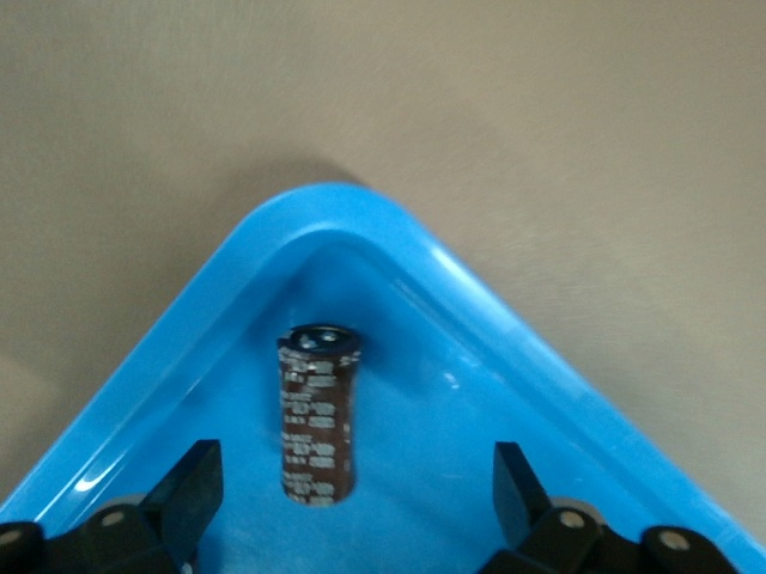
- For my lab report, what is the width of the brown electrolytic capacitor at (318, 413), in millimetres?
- 23 millimetres
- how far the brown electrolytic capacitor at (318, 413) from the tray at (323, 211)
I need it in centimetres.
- 7 centimetres
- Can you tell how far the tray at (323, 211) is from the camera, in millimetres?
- 137 millimetres
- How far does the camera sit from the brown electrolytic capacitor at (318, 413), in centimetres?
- 16 centimetres
